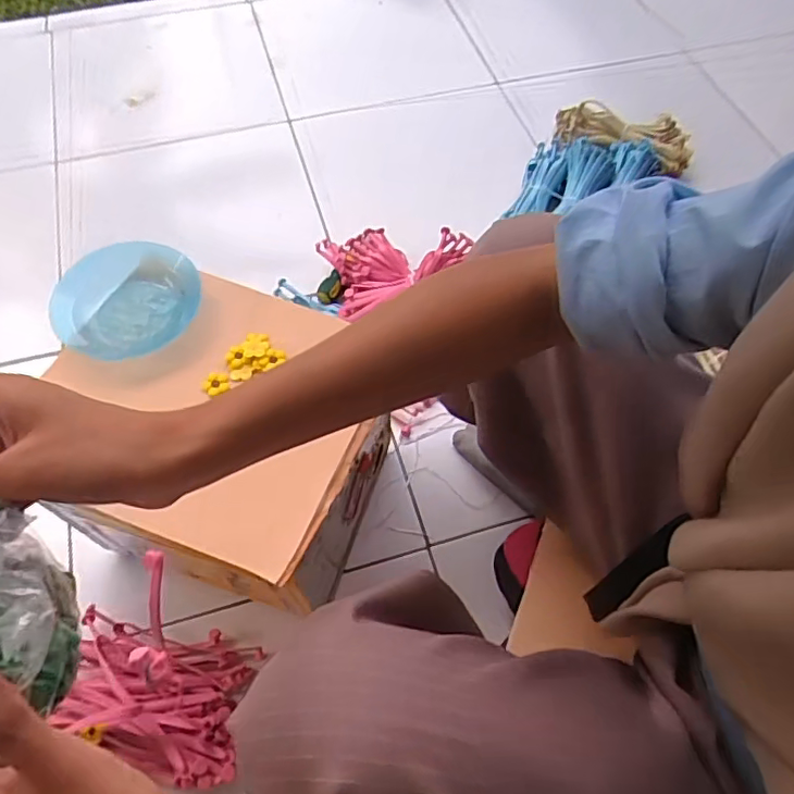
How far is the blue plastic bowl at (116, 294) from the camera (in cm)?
55.9
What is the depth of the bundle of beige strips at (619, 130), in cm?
101.0
